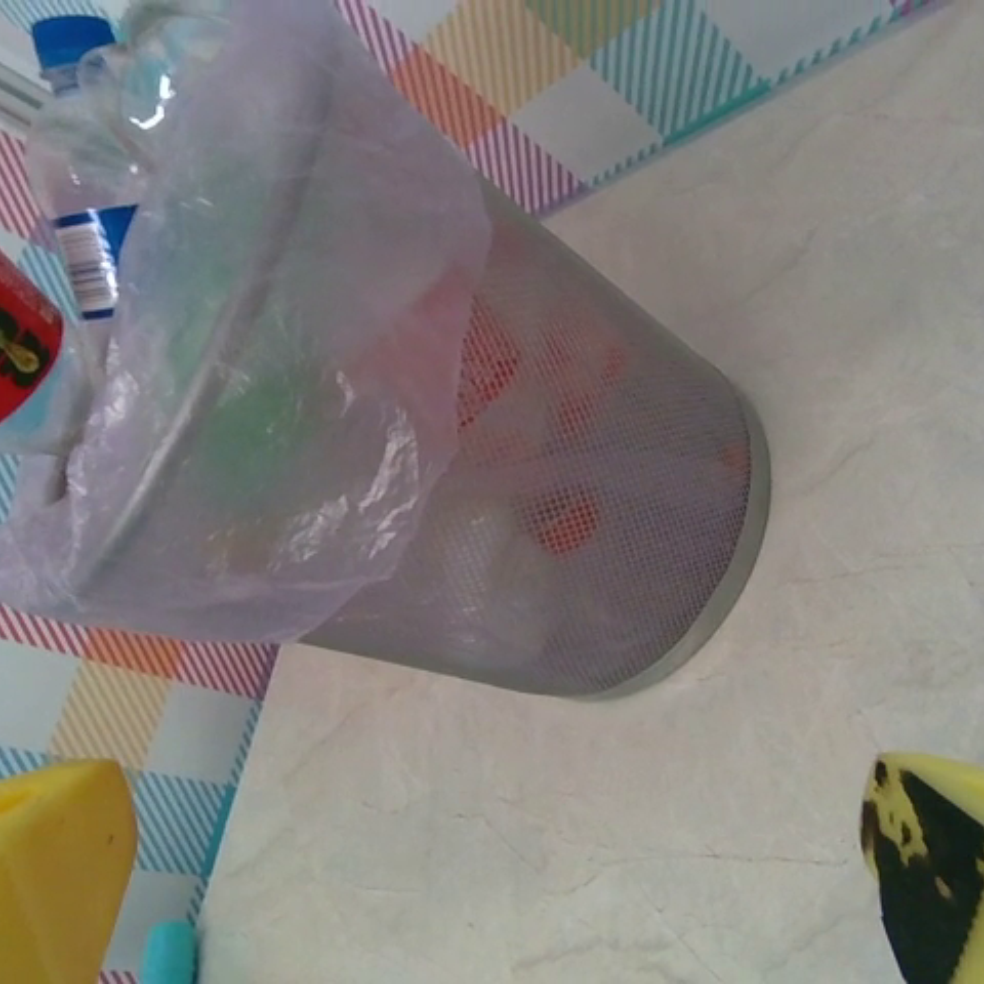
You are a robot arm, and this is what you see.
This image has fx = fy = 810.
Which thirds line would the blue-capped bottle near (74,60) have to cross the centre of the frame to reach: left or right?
right

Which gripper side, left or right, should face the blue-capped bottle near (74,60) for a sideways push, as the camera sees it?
left

